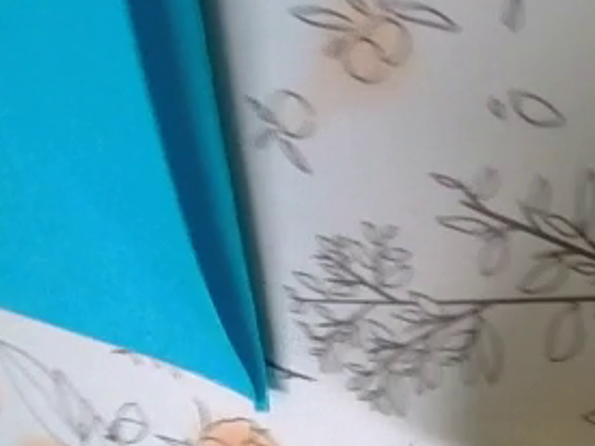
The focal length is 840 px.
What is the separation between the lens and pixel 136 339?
0.439 feet

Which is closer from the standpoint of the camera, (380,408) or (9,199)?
(380,408)

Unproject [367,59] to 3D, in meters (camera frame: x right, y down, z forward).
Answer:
(0.008, -0.018, 0.090)

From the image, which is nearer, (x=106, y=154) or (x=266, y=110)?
(x=266, y=110)

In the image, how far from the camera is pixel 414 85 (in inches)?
3.45

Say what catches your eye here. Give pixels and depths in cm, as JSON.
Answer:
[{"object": "paper", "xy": [24, 31], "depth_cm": 12.4}]

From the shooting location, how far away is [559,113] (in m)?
0.078

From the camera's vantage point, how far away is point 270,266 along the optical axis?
4.36 inches

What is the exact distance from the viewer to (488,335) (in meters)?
0.093

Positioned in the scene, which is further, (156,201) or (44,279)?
(44,279)

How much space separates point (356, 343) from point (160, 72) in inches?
1.67

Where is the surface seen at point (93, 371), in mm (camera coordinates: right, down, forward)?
(-34, 25, 147)

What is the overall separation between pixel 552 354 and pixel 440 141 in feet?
0.084

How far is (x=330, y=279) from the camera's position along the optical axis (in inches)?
4.12

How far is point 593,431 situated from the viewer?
0.289 feet

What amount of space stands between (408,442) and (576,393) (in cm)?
2.6

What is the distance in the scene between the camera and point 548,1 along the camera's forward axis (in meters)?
0.075
